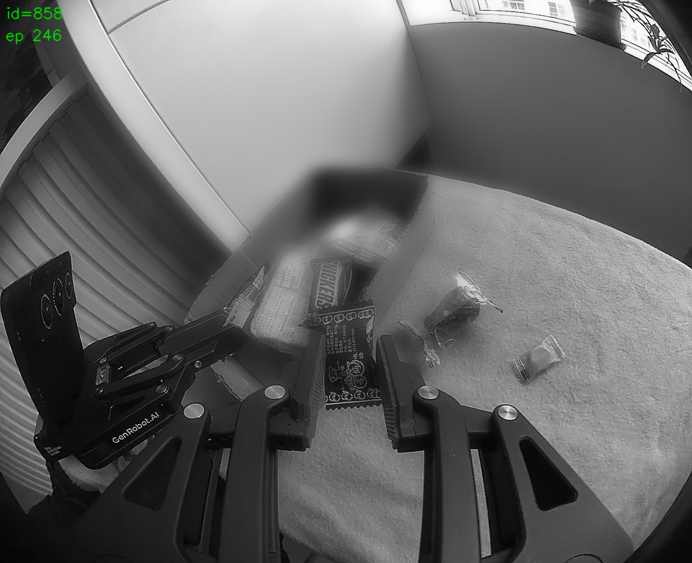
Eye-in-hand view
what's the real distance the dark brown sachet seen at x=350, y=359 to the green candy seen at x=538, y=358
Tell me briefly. Around 6.4 inches.
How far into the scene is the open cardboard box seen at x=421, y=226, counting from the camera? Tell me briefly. 9.5 inches, roughly.
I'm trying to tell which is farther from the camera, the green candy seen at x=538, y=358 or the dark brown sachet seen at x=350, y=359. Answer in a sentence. The green candy is further.
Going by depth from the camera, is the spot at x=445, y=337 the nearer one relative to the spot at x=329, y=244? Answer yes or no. Yes.
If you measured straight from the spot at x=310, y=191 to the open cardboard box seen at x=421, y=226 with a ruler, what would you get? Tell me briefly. Looks like 6.5 inches.
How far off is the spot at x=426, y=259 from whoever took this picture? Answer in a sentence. I'd say 10.5 inches.
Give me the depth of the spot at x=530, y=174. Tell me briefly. 23.3 inches.
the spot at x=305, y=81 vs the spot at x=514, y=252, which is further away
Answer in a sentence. It would be the spot at x=305, y=81.
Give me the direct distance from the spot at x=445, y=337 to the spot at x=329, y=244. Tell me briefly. 5.6 inches or so.
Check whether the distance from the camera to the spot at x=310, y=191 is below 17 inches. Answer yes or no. Yes.
